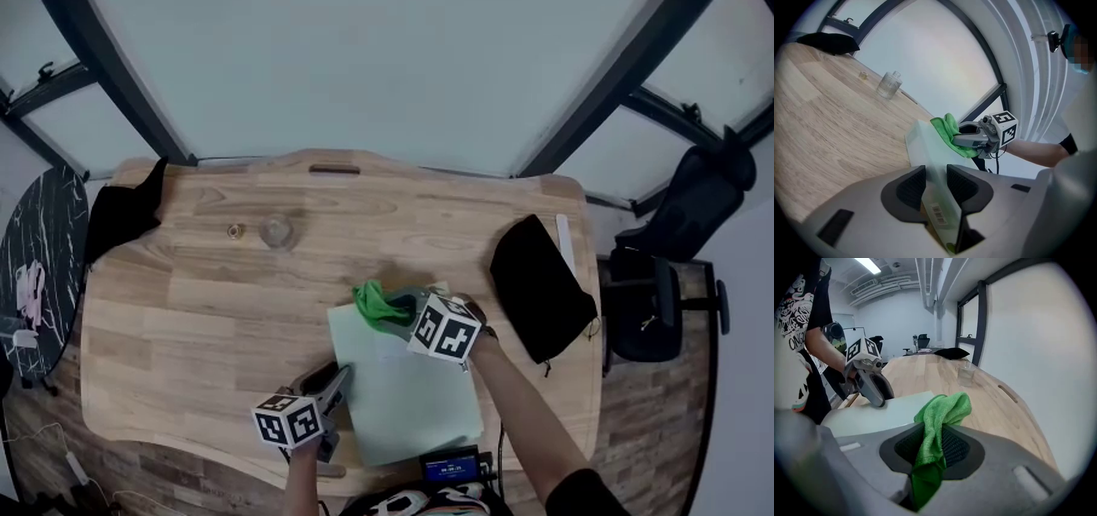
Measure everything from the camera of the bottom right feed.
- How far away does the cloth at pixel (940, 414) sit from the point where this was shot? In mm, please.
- 100 millimetres
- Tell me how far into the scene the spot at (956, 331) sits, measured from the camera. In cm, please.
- 147.8 centimetres
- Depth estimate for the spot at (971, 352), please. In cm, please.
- 111.6 centimetres
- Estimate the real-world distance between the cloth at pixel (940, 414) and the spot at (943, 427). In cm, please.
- 1.6 centimetres
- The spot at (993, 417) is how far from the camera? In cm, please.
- 17.8 centimetres
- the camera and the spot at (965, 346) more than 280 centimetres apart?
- no
